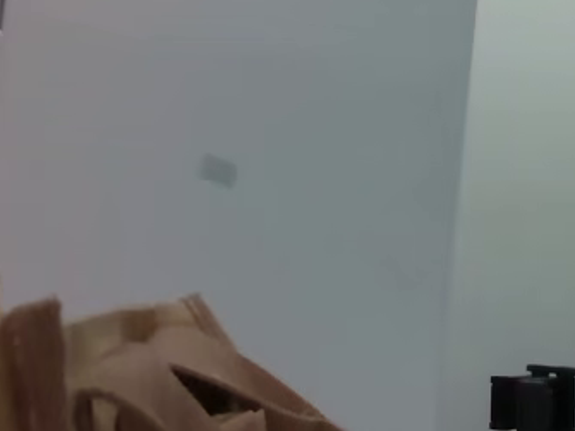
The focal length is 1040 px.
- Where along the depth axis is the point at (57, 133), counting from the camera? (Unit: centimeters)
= 83.7
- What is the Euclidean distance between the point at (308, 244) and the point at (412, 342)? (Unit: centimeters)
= 10.6
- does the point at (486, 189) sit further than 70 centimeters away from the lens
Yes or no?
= Yes.
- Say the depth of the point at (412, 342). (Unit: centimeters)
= 77.1
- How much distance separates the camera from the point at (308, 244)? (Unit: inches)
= 31.1
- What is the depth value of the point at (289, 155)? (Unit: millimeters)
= 793
